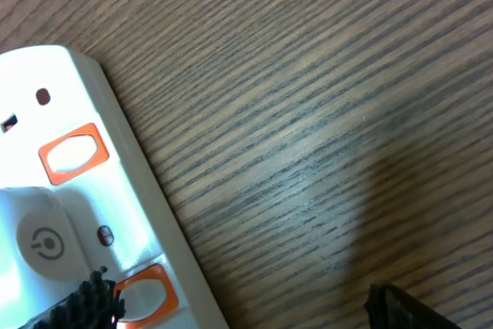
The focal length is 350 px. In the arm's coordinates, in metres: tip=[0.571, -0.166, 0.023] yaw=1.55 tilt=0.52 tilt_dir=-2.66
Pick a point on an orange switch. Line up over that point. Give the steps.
Orange switch: at (143, 297)
Spot straight below the gripper: (269, 275)
Error right in the image ≈ -0.035 m
Error up in the image ≈ -0.005 m
Image right, in the arm's axes = (cos(yaw), sin(yaw)) = (cos(1.55), sin(1.55)) = (0.021, 1.000)
Image up, in the arm's axes = (-sin(yaw), cos(yaw)) = (-1.000, 0.021)
Move = error right × image right + error up × image up = -0.035 × (0.021, 1.000) + (-0.005) × (-1.000, 0.021) = (0.004, -0.035) m
Target = tip + move = (0.571, -0.166) + (0.004, -0.035) = (0.575, -0.201) m
Length of the move = √(0.004² + (-0.035)²) = 0.035 m
Lined up already (within 0.02 m)? 0.035 ≥ 0.02, so no
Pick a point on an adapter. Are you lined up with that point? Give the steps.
Adapter: at (18, 249)
Spot straight below the gripper: (269, 275)
Error right in the image ≈ -0.050 m
Error up in the image ≈ 0.015 m
Image right, in the arm's axes = (cos(yaw), sin(yaw)) = (cos(1.55), sin(1.55)) = (0.021, 1.000)
Image up, in the arm's axes = (-sin(yaw), cos(yaw)) = (-1.000, 0.021)
Move = error right × image right + error up × image up = -0.050 × (0.021, 1.000) + 0.015 × (-1.000, 0.021) = (-0.016, -0.050) m
Target = tip + move = (0.571, -0.166) + (-0.016, -0.050) = (0.555, -0.216) m
Length of the move = √((-0.016)² + (-0.050)²) = 0.052 m
Lined up (within 0.02 m)? 0.052 ≥ 0.02, so no
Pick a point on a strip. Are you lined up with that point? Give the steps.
Strip: at (142, 214)
Spot straight below the gripper: (269, 275)
Error right in the image ≈ -0.038 m
Error up in the image ≈ 0.021 m
Image right, in the arm's axes = (cos(yaw), sin(yaw)) = (cos(1.55), sin(1.55)) = (0.021, 1.000)
Image up, in the arm's axes = (-sin(yaw), cos(yaw)) = (-1.000, 0.021)
Move = error right × image right + error up × image up = -0.038 × (0.021, 1.000) + 0.021 × (-1.000, 0.021) = (-0.022, -0.038) m
Target = tip + move = (0.571, -0.166) + (-0.022, -0.038) = (0.549, -0.204) m
Length of the move = √((-0.022)² + (-0.038)²) = 0.044 m
Lined up (within 0.02 m)? 0.044 ≥ 0.02, so no
